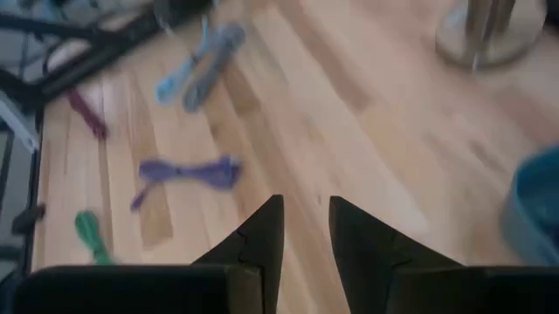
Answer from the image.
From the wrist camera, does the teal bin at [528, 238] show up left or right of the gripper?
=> right
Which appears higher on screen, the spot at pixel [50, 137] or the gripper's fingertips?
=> the spot at pixel [50, 137]
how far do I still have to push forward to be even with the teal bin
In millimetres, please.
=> 61 millimetres
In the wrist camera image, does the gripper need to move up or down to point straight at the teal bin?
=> down
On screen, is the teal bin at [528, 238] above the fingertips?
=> no
